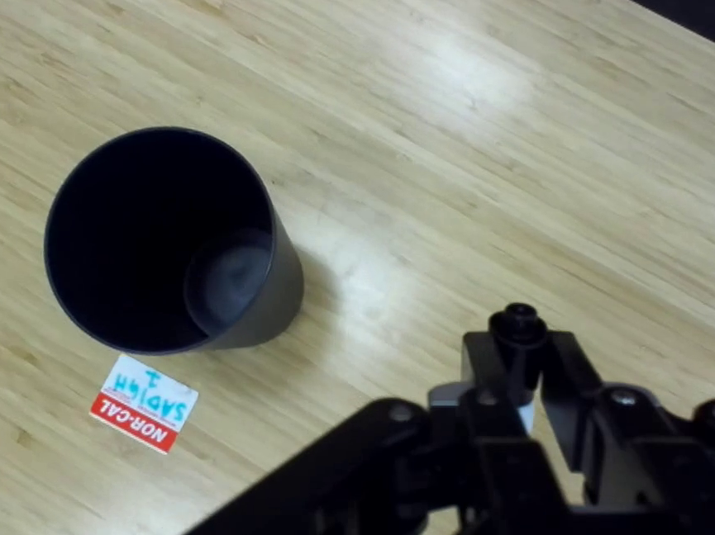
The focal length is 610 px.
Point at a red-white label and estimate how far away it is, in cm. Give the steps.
Pixel: (144, 403)
Opposite edges: (105, 383), (182, 424)
Size in pixels = sqrt((182 - 105)^2 + (424 - 383)^2) = 87 px
Real size ≈ 5.1 cm
Distance from the camera = focal length * real size / size in pixels = 610 * 5.1 / 87 = 35.8 cm
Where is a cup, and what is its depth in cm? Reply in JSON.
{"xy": [177, 273], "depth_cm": 34.0}
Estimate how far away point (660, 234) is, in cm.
35.3
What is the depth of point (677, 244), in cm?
35.3
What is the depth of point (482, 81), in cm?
36.6
